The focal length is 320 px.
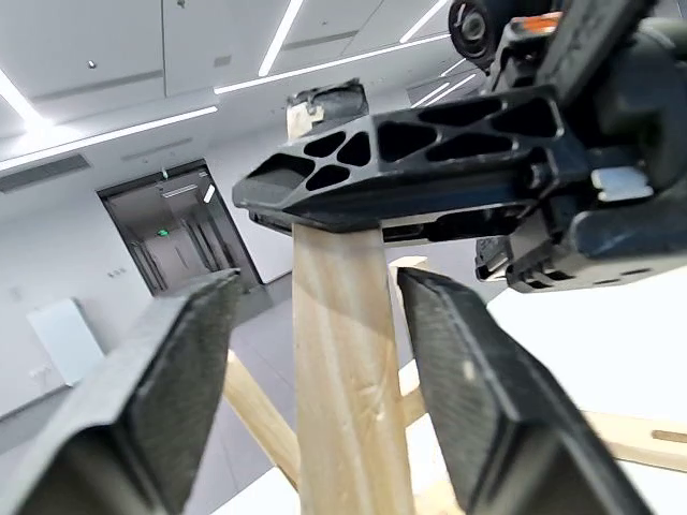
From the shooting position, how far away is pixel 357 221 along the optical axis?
0.309ft

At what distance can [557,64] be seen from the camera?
0.084 metres

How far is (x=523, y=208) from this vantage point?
0.095 meters

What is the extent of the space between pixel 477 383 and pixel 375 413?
0.044 metres

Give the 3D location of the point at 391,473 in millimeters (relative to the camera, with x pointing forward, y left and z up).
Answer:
(95, -15, -60)

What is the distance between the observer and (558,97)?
3.29 inches

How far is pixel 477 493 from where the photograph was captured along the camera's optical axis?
0.210 feet

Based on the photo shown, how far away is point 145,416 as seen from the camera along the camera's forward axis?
2.29 inches

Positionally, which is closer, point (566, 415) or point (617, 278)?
point (566, 415)

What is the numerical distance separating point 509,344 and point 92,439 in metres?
0.075

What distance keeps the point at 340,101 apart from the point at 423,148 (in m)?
0.071

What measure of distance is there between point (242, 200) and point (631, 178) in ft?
0.363

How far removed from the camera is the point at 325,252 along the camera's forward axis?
0.103 m

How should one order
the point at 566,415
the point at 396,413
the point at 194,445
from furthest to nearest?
1. the point at 396,413
2. the point at 194,445
3. the point at 566,415

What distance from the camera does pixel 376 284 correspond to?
10.1 centimetres

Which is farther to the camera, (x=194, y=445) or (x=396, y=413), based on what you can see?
(x=396, y=413)

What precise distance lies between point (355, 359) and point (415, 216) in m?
0.046

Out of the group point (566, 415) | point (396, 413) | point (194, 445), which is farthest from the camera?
point (396, 413)

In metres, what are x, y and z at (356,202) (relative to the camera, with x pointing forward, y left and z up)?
(0.090, -0.005, 0.019)

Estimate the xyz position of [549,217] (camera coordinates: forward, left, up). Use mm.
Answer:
(85, -55, 13)

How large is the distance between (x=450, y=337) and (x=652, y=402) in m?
0.354

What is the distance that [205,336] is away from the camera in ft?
0.253
